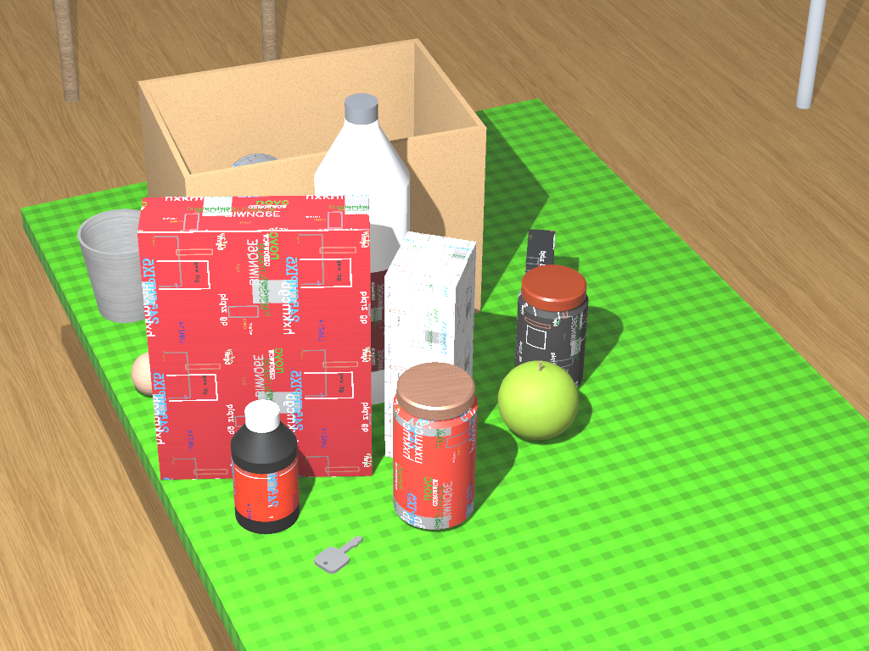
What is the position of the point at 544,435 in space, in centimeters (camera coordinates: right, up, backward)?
(10.3, -10.3, -175.1)

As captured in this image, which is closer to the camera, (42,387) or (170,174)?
(170,174)

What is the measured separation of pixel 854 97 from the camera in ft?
11.781

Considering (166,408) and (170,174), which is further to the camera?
(170,174)

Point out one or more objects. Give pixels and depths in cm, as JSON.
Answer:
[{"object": "bottle", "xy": [265, 470], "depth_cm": 162.4}, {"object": "jar", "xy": [434, 445], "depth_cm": 161.0}]

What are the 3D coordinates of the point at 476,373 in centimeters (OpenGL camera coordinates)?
(4.2, -4.8, -186.4)

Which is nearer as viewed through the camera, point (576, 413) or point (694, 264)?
point (576, 413)

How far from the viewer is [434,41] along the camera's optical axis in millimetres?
3758

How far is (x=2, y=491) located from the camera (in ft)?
8.616

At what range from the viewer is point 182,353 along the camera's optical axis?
5.384ft

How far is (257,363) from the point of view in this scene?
1.651m

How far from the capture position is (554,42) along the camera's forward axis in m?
3.762

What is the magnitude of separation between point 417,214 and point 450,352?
0.758ft

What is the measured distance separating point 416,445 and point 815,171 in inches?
75.71

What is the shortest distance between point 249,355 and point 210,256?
0.109m

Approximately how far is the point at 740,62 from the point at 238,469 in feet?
7.556

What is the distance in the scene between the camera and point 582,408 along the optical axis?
182.0cm

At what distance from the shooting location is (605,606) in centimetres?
159.8
